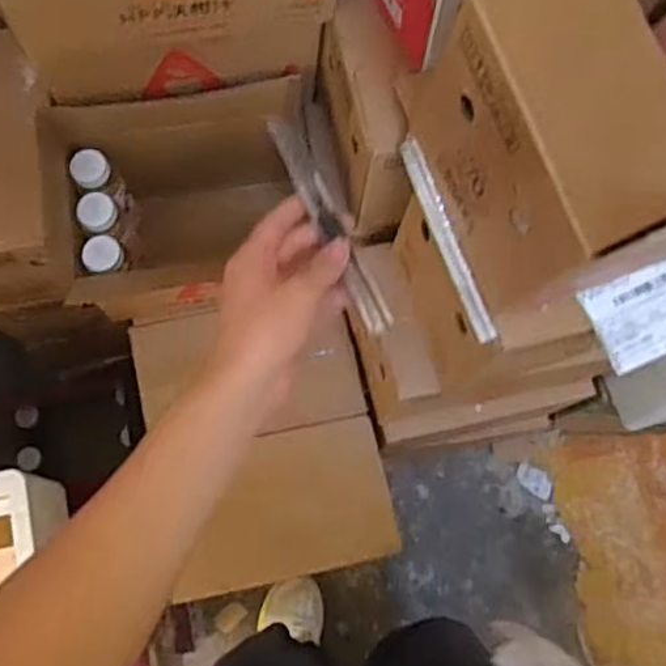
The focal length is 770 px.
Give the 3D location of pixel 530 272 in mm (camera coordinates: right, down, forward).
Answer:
(126, -40, 492)

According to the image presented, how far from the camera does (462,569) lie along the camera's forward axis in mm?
1420

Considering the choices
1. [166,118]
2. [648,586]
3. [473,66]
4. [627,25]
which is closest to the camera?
[627,25]

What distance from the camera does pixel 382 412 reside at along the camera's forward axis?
92.9 centimetres

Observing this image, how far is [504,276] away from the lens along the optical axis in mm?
543

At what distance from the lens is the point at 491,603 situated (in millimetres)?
1412

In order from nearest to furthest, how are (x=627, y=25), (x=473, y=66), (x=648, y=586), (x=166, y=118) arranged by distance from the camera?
(x=627, y=25) < (x=473, y=66) < (x=166, y=118) < (x=648, y=586)

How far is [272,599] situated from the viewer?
1.35 meters

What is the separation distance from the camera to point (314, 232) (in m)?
0.54

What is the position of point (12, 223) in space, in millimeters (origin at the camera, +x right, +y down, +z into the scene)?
(-335, -117, 787)

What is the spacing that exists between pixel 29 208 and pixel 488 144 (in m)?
0.51

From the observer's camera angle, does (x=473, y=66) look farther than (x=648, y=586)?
No

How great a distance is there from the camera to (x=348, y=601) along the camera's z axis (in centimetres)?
137.7

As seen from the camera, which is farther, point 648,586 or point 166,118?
point 648,586

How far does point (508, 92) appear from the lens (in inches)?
17.41

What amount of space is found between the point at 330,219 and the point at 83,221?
0.39m

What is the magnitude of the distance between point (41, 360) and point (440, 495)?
2.431 feet

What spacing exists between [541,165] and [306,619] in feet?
3.58

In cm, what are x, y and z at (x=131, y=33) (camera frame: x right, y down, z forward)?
(-16.9, -25.2, 61.9)

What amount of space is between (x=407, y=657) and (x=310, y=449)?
0.26 metres

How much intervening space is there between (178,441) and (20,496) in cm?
43.1

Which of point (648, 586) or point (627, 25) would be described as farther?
point (648, 586)

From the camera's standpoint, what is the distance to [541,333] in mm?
593
